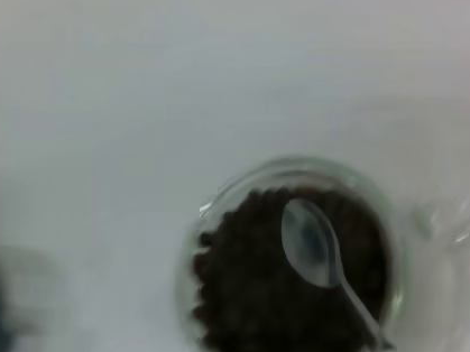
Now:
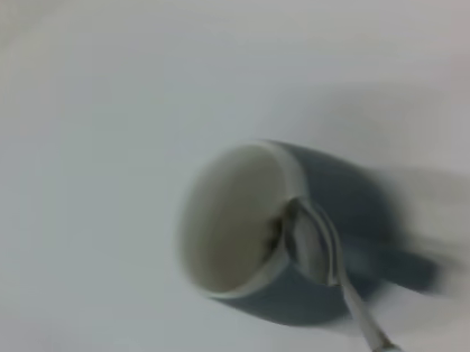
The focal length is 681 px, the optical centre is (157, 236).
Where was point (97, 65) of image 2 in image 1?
out of view
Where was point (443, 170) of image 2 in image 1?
[29, 250]
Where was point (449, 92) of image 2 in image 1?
[34, 185]
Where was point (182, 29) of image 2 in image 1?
out of view
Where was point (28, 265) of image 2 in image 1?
out of view
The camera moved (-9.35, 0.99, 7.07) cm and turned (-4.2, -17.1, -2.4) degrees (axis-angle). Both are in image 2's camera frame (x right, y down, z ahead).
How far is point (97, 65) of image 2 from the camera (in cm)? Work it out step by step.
Match in image 1: out of view, so can't triangulate
Depth by eye ≈ 58.8 cm
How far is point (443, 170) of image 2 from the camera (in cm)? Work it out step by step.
Match in image 1: (29, 250)
Lens distortion: small
Corrected for the turn = (29, 250) rotated by (4.2, 17.1, 2.4) degrees = (235, 199)
Parallax in x = 235 - 443 = -208 px
Pixels from centre = 235 - 157 = 78 px
Depth = (focal length * move right - pixels from centre * move ahead) / parallax = (681 * (-9.35) - 78 * 7.07) / (-208) = (-6367.35 - 551.46) / (-208) = -6918.81 / (-208) = 33.3 cm
